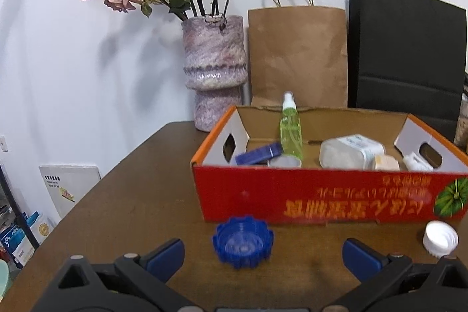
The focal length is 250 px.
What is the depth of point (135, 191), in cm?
31.8
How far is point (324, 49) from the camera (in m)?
0.439
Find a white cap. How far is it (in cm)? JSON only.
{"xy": [440, 240], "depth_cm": 19.9}
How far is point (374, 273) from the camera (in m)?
0.098
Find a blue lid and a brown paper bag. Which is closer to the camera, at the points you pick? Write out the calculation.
Blue lid: at (242, 241), depth ≈ 21.8 cm
Brown paper bag: at (298, 46), depth ≈ 44.6 cm
Comparison: 21.8 < 44.6
Closer: blue lid
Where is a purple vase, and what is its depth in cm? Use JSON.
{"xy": [213, 42], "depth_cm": 40.0}
